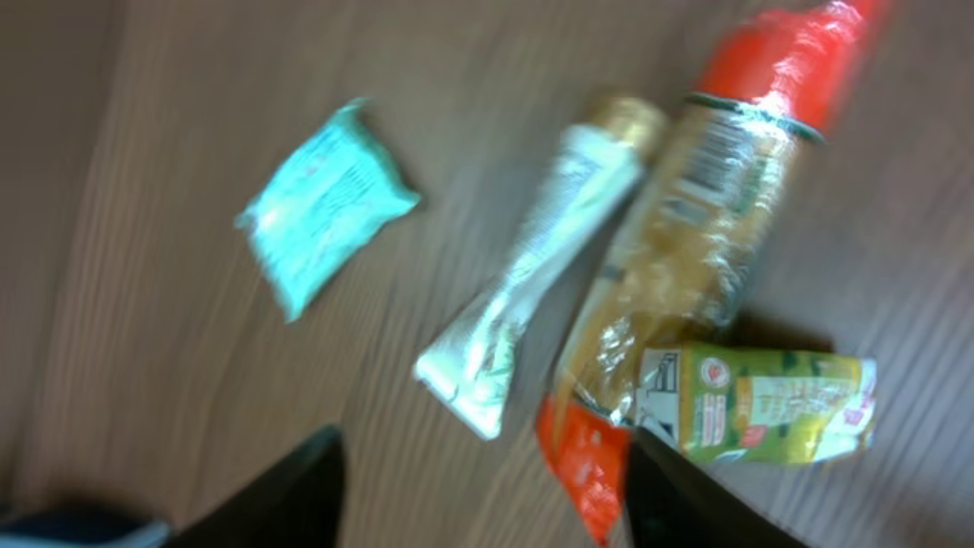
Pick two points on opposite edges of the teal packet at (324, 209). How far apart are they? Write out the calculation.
Real size ≈ 7.3 cm
Endpoints: (281, 164), (360, 247)
Size in the image = sqrt((360 - 281)^2 + (247 - 164)^2) = 115 px
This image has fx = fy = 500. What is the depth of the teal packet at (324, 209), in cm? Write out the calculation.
Depth = focal length * real size / size in the image = 500 * 7.3 / 115 = 31.7 cm
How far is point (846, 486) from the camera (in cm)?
31.2
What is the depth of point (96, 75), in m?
0.36
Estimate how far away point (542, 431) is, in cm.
31.4
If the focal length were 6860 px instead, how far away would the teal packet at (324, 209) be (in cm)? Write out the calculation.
Depth = focal length * real size / size in the image = 6860 * 7.3 / 115 = 435.5 cm
